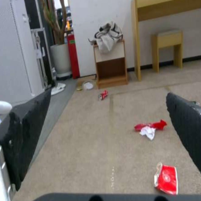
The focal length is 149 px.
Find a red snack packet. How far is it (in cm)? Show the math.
Location: (166, 178)
Endpoints: (154, 178), (177, 178)
Span in the image = 177 − 154 = 23 px
Actual span ≈ 10.8 cm
Depth = focal length × actual span ÷ span in the image = 149 × 10.8 ÷ 23 = 70.0 cm
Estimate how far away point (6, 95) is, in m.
1.811
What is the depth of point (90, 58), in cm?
242.0
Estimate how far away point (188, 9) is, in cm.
205.8
